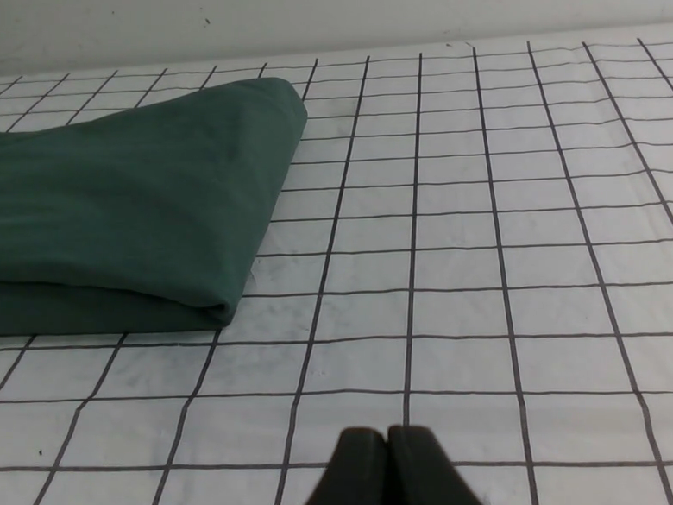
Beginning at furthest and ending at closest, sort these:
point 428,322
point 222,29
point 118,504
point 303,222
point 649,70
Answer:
point 222,29
point 649,70
point 303,222
point 428,322
point 118,504

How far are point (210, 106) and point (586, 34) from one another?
373mm

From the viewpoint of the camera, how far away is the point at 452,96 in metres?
0.614

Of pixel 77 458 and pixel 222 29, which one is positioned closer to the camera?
pixel 77 458

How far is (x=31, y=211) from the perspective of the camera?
42.0 centimetres

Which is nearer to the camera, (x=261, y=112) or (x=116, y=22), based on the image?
(x=261, y=112)

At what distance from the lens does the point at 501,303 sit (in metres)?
0.379

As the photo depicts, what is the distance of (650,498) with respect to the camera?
27.3 cm

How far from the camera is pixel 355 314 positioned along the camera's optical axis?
1.273ft

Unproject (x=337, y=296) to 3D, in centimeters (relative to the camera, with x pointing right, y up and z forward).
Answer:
(0.1, -2.3, 40.3)

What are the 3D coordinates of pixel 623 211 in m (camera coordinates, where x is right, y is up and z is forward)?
(0.163, 0.023, 0.441)

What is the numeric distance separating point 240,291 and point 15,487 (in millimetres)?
132

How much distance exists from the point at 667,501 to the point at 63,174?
348 mm

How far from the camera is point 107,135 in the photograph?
0.507 m

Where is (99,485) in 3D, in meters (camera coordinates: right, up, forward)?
(-0.093, -0.091, 0.307)

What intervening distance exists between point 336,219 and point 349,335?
0.368ft

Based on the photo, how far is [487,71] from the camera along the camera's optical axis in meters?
0.652

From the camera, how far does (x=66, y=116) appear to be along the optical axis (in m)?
0.650

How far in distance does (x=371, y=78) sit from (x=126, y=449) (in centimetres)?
42.6

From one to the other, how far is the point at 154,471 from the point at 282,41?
509mm

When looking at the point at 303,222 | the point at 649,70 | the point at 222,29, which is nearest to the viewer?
the point at 303,222

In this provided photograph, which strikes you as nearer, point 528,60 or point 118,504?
point 118,504

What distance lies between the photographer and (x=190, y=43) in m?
0.741
